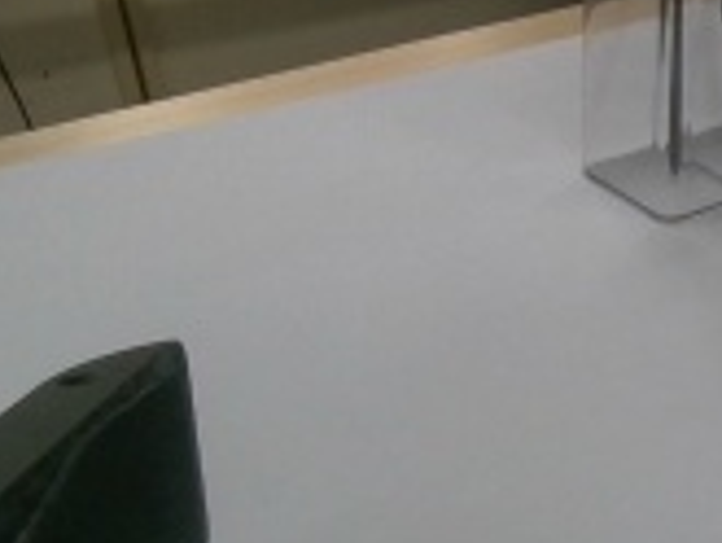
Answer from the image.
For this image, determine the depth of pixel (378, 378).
about 289 millimeters

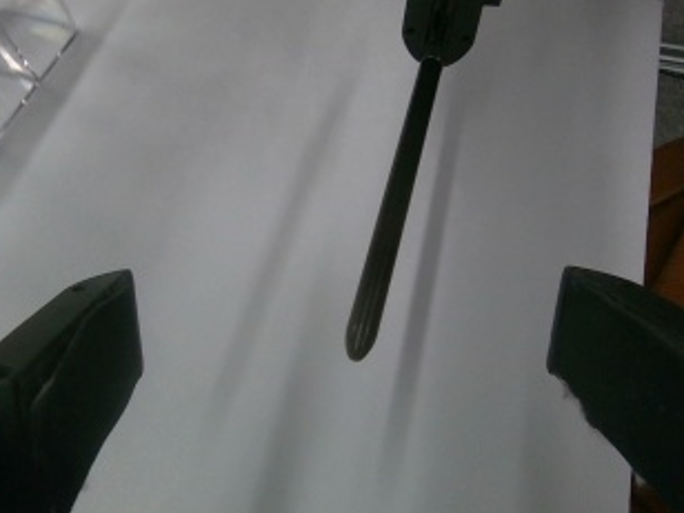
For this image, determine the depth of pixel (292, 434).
about 172 millimeters

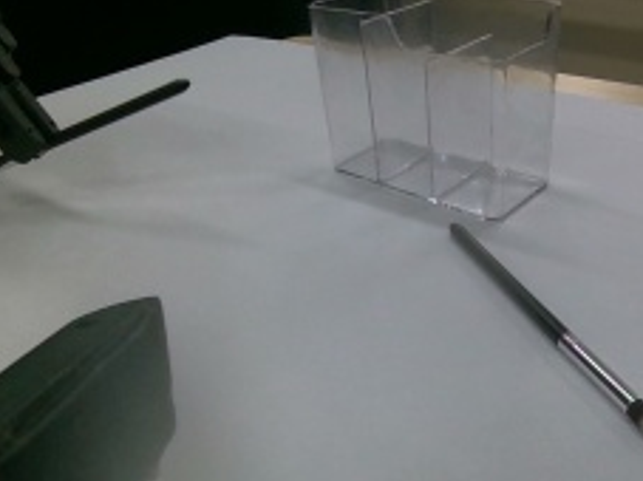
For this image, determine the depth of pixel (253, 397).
about 237 millimeters

